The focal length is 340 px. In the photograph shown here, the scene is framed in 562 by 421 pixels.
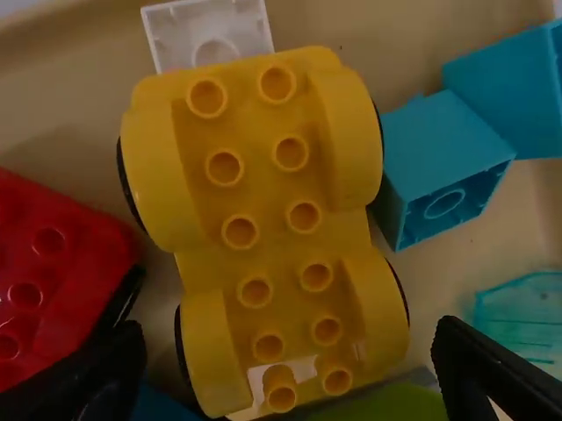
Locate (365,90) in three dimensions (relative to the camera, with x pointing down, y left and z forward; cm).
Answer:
(-2.8, -1.8, 7.8)

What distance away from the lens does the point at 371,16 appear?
106mm

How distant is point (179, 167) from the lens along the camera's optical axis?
0.237 ft

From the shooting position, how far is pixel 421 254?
124 millimetres

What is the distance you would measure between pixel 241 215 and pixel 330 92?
36 millimetres

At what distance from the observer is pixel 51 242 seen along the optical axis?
91mm

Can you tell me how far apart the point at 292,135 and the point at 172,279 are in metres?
0.065

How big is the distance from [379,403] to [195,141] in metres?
0.097

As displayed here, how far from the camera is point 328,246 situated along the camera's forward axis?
92 millimetres

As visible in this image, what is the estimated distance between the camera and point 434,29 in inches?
4.28

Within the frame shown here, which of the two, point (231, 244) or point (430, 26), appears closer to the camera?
point (231, 244)

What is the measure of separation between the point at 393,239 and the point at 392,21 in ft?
0.225

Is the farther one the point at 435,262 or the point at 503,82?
the point at 435,262

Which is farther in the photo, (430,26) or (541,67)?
(430,26)

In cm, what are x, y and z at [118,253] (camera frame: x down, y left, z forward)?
(1.1, 4.8, 9.7)

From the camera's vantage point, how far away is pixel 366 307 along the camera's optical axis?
8.7cm

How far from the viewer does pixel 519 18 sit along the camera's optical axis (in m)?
0.110

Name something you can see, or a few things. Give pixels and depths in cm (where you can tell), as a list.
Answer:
- red studded block (53, 272): 9.0 cm
- clear teal block (522, 320)
- whitish block (206, 34): 9.2 cm
